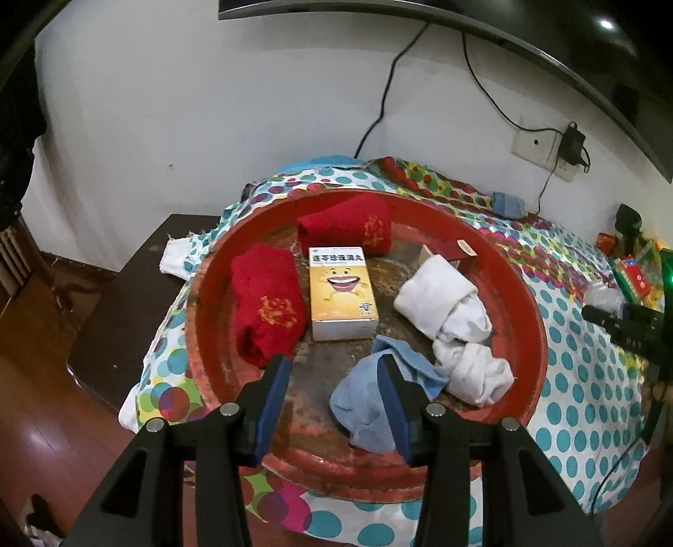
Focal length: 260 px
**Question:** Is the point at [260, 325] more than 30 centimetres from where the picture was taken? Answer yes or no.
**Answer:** no

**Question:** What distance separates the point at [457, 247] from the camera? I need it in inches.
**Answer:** The point at [457, 247] sits about 10.3 inches away.

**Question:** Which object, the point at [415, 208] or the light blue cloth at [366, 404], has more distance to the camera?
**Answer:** The point at [415, 208], it's more distant.

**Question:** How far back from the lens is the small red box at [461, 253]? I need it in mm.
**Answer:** 257 millimetres or so.

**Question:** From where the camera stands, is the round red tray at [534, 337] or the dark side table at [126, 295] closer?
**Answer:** The round red tray, by the look of it.

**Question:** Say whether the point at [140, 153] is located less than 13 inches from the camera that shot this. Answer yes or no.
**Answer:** no

